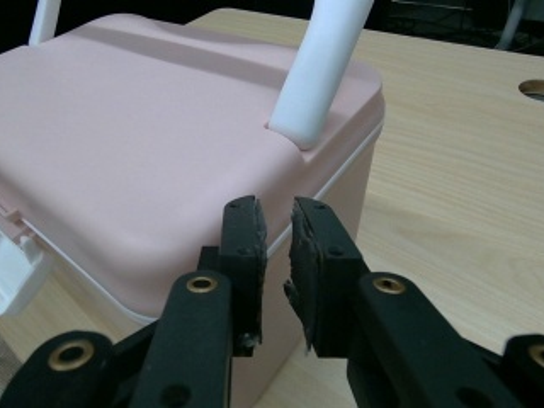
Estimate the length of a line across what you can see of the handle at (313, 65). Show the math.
Actual size ≈ 1.7 cm
Opposite edges: (296, 58), (341, 77)
Size in the image = √((341 - 296)² + (77 - 58)²) = 49 px
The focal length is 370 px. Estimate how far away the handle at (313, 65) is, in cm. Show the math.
Distance = focal length · actual size / size in the image = 370 · 1.7 / 49 = 12.8 cm
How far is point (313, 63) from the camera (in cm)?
12.6
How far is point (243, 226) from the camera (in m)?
0.083
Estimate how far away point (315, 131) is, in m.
0.132
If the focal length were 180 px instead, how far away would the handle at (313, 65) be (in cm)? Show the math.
Distance = focal length · actual size / size in the image = 180 · 1.7 / 49 = 6.2 cm
